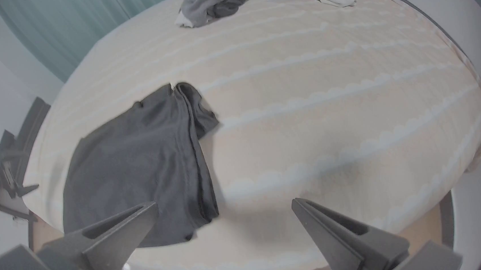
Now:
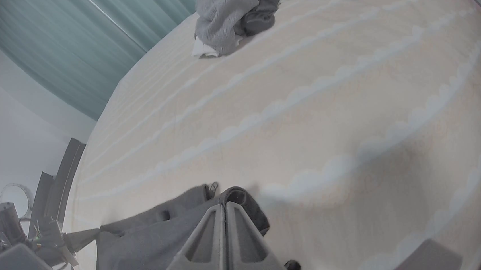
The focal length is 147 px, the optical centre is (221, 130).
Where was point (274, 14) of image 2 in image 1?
[239, 6]
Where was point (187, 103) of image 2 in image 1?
[165, 52]
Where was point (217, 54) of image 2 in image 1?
[191, 26]
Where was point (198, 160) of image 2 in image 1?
[166, 78]
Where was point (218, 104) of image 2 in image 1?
[184, 52]
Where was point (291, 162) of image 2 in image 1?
[214, 73]
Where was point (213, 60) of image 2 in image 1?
[188, 29]
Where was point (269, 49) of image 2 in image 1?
[224, 26]
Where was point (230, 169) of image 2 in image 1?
[184, 79]
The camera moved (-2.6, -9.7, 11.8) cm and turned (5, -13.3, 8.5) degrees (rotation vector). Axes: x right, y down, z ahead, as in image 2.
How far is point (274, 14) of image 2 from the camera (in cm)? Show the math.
In image 1: (239, 6)
Lens distortion: too large to triangulate
Depth by eye: about 24.3 cm
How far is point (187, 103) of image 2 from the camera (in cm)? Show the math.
In image 1: (165, 52)
Lens distortion: too large to triangulate
Depth by eye: about 24.1 cm
